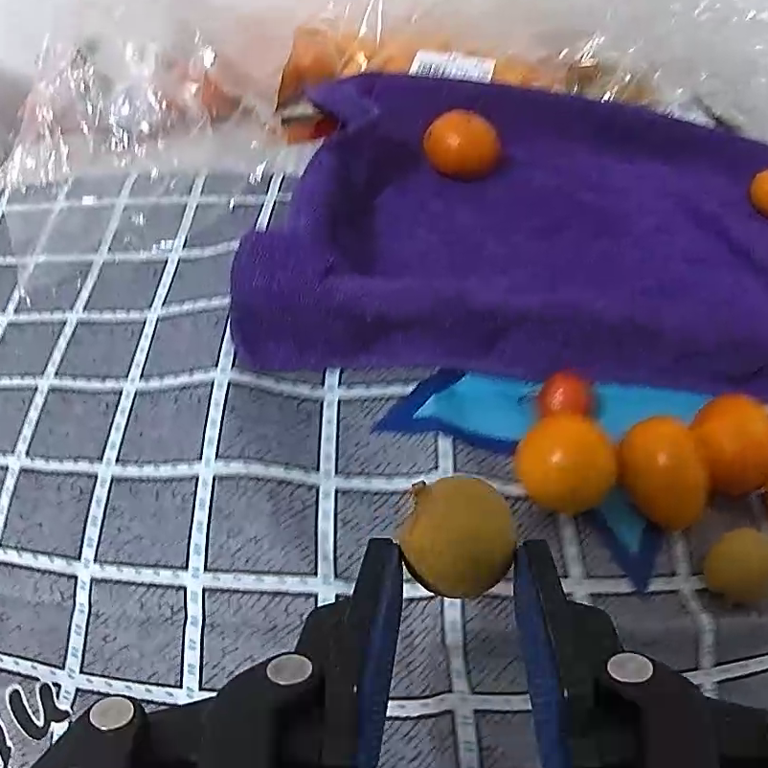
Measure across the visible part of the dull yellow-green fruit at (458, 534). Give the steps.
Real size ≈ 2.5 cm
Edge pixels: (443, 597), (473, 477)
Size in pixels = √((473 − 443)² + (597 − 477)²) = 124 px
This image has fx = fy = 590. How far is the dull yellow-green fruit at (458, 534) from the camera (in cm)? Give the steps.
Distance = focal length × real size ÷ size in pixels = 590 × 2.5 ÷ 124 = 11.9 cm
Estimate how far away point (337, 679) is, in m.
0.077
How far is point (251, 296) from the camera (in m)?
0.200
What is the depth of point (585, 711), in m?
0.072
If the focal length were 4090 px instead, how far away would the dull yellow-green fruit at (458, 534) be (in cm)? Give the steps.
Distance = focal length × real size ÷ size in pixels = 4090 × 2.5 ÷ 124 = 82.5 cm
